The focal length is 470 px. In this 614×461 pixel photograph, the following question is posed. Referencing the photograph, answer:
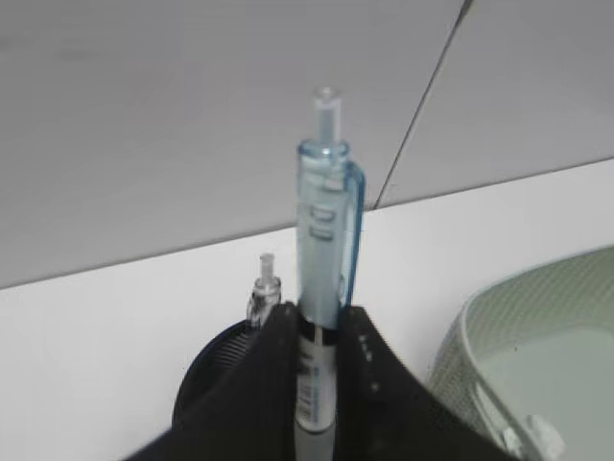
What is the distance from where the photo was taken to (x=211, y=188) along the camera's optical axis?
30.7 cm

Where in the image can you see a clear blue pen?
[325,241]

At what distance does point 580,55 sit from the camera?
36.6 centimetres

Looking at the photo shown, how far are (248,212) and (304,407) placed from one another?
22.5cm

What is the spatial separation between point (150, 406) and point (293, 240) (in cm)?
15.1

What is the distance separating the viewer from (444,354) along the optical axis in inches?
9.28

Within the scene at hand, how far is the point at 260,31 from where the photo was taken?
0.788ft

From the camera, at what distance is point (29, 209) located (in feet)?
0.849

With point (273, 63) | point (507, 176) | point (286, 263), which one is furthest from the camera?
point (507, 176)

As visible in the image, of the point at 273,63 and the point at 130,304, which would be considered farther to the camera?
the point at 130,304

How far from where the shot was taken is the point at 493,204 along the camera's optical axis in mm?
431

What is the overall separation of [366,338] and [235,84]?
193 millimetres

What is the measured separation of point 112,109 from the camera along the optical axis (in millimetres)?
237

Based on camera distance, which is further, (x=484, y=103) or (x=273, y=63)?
(x=484, y=103)

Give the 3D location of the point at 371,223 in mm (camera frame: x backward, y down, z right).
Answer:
(-384, 9, 53)

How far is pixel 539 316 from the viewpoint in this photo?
31.3 cm

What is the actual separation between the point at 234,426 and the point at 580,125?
47.5 cm

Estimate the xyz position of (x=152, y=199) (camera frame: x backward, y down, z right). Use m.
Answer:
(-0.291, -0.008, -0.096)
